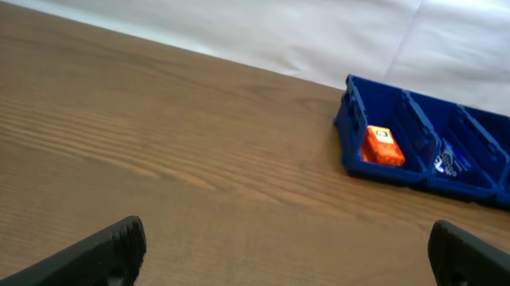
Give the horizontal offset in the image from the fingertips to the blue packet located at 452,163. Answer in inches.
Right 8.8 in.
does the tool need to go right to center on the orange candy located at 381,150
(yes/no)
Yes.
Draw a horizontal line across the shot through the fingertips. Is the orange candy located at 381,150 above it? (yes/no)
Yes.
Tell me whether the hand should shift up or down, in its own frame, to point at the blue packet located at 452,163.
Down.
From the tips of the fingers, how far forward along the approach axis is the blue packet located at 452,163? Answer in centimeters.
29.5 cm.
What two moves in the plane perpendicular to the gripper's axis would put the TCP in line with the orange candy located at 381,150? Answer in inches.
Right 4.5 in, down 4.8 in.
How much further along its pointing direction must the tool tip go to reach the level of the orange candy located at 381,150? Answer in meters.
0.268 m.
